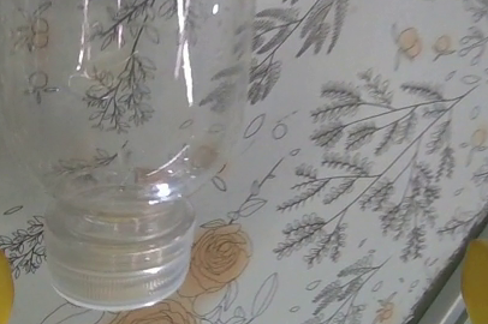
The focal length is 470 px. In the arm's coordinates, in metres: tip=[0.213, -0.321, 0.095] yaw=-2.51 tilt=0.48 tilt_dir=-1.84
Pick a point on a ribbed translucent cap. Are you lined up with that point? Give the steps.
Ribbed translucent cap: at (119, 259)
Spot straight below the gripper: (186, 210)
Gap right in the image ≈ -0.018 m
Gap up in the image ≈ -0.008 m
Image right, in the arm's axes = (cos(yaw), sin(yaw)) = (cos(-2.51), sin(-2.51)) = (-0.807, -0.590)
Image up, in the arm's axes = (-sin(yaw), cos(yaw)) = (0.590, -0.807)
Move = gap right × image right + gap up × image up = -0.018 × (-0.807, -0.590) + (-0.008) × (0.590, -0.807) = (0.010, 0.017) m
Goal = tip + move = (0.213, -0.321) + (0.010, 0.017) = (0.223, -0.304) m
Length of the move = √(0.010² + 0.017²) = 0.01972 m
Lined up (within 0.02 m)? 0.01972 < 0.02, so yes
